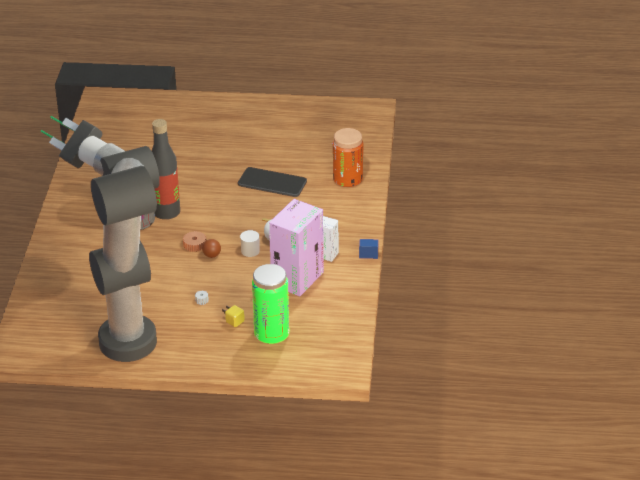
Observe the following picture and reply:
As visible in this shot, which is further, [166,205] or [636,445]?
[636,445]

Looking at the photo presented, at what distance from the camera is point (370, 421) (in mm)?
4187

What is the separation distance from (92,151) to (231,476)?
1.030m

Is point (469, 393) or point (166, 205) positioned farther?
point (469, 393)

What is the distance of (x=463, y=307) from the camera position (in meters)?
4.525

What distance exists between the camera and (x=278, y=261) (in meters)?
3.418

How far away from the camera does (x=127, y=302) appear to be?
126.99 inches

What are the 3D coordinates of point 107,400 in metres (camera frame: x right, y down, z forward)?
(-0.535, 0.404, 4.255)

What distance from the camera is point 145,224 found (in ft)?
11.843

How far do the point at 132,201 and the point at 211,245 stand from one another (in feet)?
1.783

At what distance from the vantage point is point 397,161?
16.589 feet

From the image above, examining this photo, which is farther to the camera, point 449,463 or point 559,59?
point 559,59

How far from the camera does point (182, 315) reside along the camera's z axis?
3.398 m

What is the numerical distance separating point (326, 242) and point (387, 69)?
204.3 cm

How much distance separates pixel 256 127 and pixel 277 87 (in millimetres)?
1477

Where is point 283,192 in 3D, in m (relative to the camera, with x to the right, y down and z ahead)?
(-0.080, -0.104, 3.709)

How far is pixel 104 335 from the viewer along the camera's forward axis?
10.826 feet
